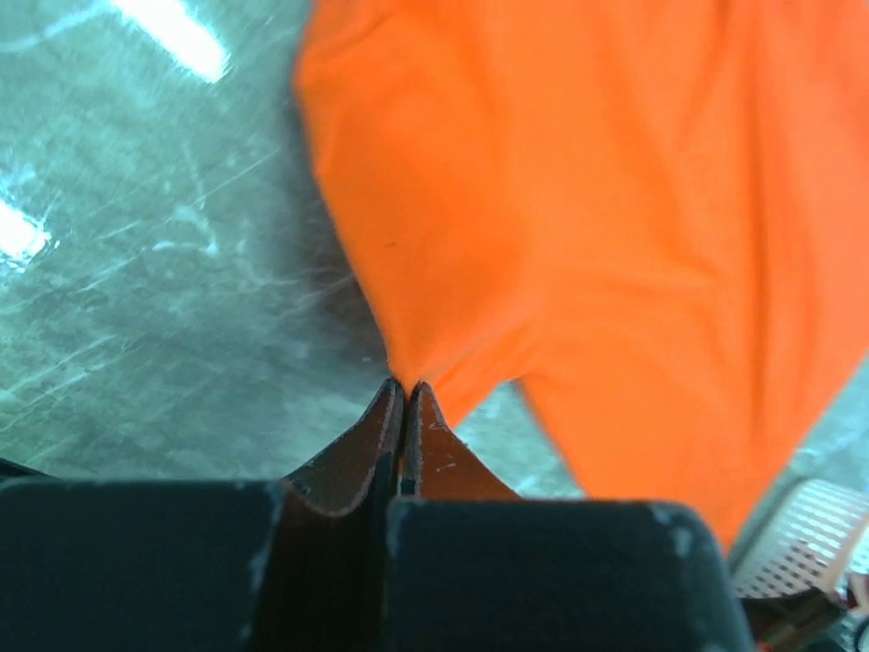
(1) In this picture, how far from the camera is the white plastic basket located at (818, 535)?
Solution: roughly 53.0 centimeters
